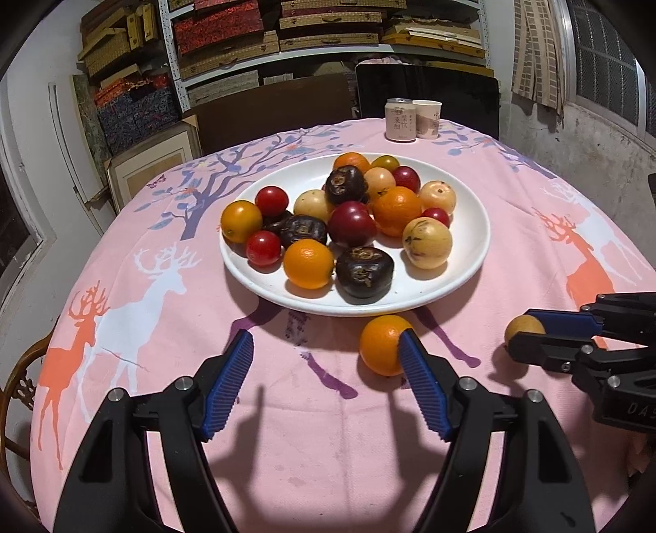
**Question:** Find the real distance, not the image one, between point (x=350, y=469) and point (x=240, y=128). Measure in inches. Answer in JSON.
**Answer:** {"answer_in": 55.2}

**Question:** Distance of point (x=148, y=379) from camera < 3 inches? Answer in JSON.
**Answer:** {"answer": false}

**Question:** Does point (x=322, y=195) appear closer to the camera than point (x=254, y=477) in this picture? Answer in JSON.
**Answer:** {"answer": false}

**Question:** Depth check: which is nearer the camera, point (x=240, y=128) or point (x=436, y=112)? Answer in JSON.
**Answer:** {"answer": "point (x=436, y=112)"}

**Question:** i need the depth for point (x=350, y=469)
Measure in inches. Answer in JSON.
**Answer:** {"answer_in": 4.1}

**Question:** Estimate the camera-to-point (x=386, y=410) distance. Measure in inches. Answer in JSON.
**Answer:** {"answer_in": 5.0}

